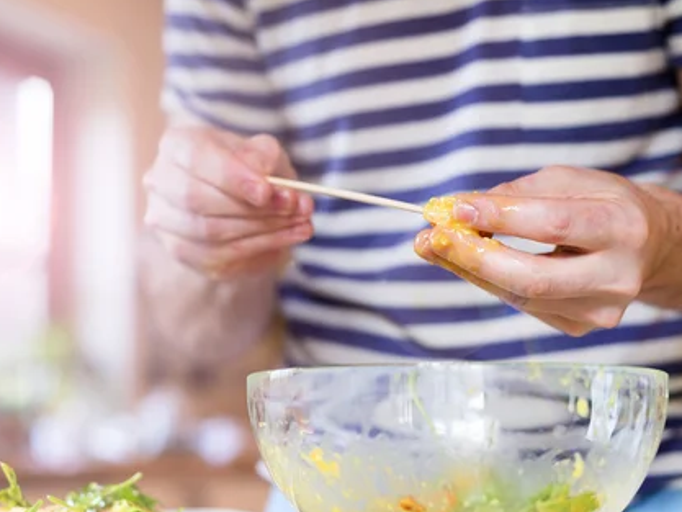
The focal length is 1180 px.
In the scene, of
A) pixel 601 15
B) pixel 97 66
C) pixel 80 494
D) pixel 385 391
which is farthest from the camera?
pixel 97 66

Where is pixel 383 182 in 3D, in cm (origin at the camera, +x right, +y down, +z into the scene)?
(4, -6, 98)

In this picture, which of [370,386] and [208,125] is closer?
[370,386]

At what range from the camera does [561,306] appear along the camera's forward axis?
0.66 m

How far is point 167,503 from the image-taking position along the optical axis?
3.07 m

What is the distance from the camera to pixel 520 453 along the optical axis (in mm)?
505

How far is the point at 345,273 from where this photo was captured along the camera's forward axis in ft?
3.25

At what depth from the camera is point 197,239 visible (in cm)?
85

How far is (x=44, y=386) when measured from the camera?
3381 mm

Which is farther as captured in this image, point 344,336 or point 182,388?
point 182,388

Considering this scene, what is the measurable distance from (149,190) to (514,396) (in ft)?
1.42

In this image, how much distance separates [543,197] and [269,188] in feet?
0.83

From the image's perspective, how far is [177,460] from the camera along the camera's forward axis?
9.36ft

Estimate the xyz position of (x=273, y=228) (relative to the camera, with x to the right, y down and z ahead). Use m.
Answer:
(-0.05, -0.02, 0.85)

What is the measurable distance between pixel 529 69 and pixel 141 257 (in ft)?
1.52

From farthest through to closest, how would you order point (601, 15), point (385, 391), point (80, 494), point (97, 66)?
1. point (97, 66)
2. point (601, 15)
3. point (80, 494)
4. point (385, 391)

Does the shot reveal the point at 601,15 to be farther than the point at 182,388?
No

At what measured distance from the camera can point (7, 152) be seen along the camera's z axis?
374 centimetres

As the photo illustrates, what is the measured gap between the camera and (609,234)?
610 millimetres

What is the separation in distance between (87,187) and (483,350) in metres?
3.13

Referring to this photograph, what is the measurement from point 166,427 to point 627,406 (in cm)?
302

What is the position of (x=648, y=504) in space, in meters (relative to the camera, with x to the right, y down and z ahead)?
(0.24, 0.19, 0.91)

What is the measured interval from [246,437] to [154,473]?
958 mm
